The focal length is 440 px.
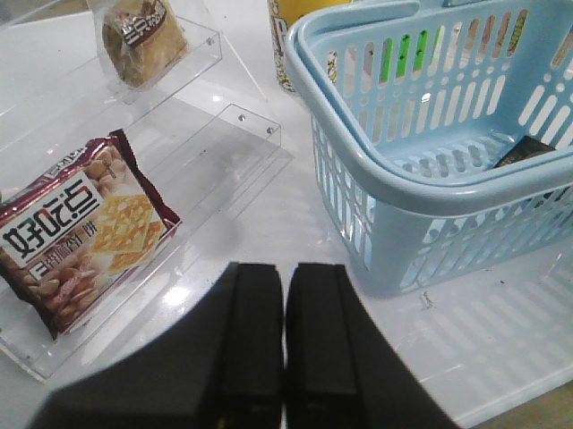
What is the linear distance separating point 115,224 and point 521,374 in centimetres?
36.6

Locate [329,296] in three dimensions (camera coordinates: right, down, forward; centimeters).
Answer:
(0.9, 2.3, 9.9)

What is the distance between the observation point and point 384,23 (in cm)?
40.3

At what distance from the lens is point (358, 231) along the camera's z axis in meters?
0.39

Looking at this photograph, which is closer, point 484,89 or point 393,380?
point 393,380

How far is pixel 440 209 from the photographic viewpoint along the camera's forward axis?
0.25 metres

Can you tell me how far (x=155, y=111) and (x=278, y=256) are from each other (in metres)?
0.29

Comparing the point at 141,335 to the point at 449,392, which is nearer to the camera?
the point at 449,392

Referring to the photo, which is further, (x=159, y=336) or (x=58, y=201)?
(x=58, y=201)

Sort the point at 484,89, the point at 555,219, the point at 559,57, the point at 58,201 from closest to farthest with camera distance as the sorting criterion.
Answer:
the point at 58,201
the point at 555,219
the point at 559,57
the point at 484,89

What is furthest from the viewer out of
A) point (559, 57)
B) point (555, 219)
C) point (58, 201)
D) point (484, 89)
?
point (484, 89)

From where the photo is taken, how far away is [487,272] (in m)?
0.43

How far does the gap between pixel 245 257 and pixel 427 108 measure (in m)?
0.26

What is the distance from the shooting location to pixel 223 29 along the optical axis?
29.06 inches

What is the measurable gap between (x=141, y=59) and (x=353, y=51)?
0.661 feet

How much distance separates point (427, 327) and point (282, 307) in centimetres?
33.4

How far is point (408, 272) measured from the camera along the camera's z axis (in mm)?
367

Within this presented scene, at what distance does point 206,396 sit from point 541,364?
1.290 ft

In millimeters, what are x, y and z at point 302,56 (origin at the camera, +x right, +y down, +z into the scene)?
(12, -108, 345)

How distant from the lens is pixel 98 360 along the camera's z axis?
0.38 m

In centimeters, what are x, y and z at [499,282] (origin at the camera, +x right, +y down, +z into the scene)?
(20.0, 8.4, 41.9)

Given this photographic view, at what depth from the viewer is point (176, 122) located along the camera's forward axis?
586 mm

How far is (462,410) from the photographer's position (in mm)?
348
